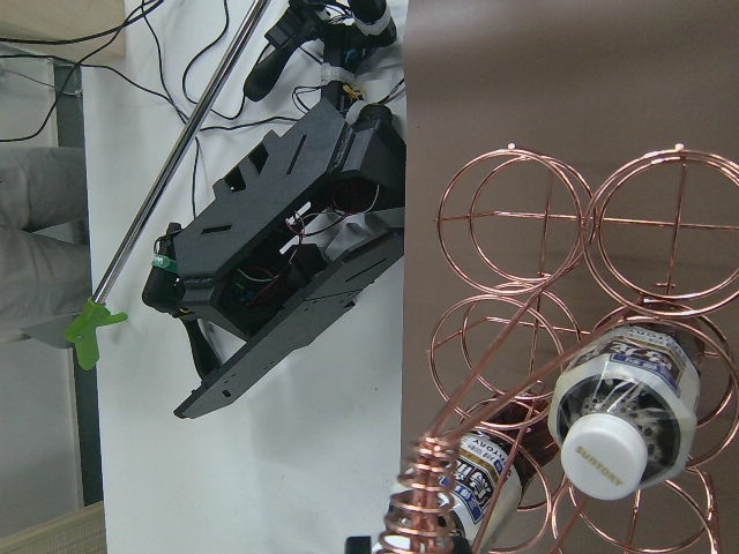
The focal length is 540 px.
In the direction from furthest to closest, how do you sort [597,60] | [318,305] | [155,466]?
[155,466] > [318,305] > [597,60]

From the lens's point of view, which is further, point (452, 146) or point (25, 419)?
point (25, 419)

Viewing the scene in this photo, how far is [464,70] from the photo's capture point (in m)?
0.487

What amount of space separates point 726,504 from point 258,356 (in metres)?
0.465

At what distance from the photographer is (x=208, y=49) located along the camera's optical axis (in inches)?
30.79

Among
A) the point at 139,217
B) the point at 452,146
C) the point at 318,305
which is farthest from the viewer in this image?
the point at 139,217

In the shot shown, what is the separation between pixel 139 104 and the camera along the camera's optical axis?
86.4cm

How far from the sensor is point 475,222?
1.621 feet

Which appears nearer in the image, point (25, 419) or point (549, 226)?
point (549, 226)

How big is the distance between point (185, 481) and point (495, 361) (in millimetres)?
623

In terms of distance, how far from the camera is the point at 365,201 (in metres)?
0.601

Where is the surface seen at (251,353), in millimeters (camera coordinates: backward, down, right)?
(-596, 82, -132)

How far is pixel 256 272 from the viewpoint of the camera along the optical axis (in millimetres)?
622

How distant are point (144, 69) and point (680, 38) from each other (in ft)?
2.488

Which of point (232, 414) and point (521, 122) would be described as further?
point (232, 414)

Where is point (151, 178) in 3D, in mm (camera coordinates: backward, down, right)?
(-862, -164, -350)

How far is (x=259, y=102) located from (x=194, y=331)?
35.0 cm

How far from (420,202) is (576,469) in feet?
1.032

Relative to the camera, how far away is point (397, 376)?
663 mm

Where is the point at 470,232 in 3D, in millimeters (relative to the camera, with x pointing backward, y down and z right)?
(-495, -44, 92)

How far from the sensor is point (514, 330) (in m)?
0.484

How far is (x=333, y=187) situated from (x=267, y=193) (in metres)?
0.070

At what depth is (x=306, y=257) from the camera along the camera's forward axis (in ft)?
2.197
